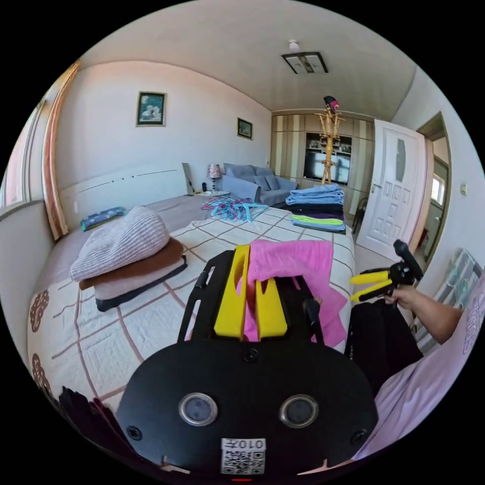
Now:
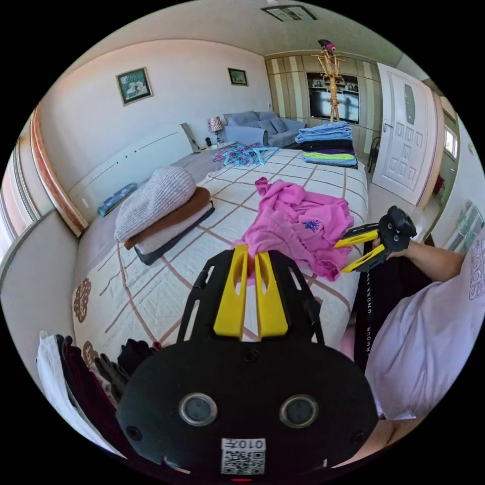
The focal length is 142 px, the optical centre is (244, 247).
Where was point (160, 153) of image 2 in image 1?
[156, 186]
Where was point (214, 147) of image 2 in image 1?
[208, 194]
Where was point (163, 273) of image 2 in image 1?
[114, 327]
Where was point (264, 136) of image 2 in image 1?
[257, 192]
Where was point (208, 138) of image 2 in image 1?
[205, 183]
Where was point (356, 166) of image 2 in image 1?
[344, 232]
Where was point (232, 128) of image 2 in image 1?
[229, 178]
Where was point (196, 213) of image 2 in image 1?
[164, 269]
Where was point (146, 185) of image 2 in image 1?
[119, 222]
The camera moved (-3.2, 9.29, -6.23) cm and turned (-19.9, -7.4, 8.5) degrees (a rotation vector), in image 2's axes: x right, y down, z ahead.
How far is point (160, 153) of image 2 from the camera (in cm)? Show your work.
In image 1: (156, 186)
Lens distortion: too large to triangulate
Depth by eye: about 182.1 cm
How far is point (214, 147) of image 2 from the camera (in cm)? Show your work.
In image 1: (208, 194)
Lens distortion: too large to triangulate
Depth by eye: about 224.0 cm
